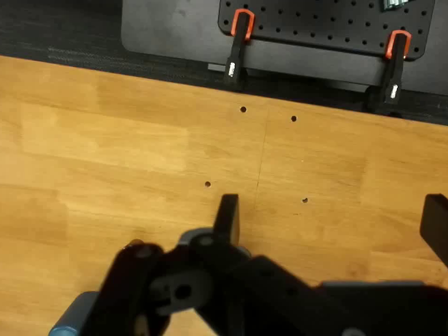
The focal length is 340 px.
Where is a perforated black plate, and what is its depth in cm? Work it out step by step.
Pixel: (327, 24)
Opposite edges: (221, 29), (428, 29)
Span in the image = 428 - 221 = 207 px
Real span ~ 29.7 cm
Depth = focal length * real span / span in the image = 340 * 29.7 / 207 = 48.8 cm
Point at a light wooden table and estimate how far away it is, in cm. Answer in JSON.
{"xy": [125, 154], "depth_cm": 55.6}
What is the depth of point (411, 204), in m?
0.546
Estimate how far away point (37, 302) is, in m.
0.604
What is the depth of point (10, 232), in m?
0.586
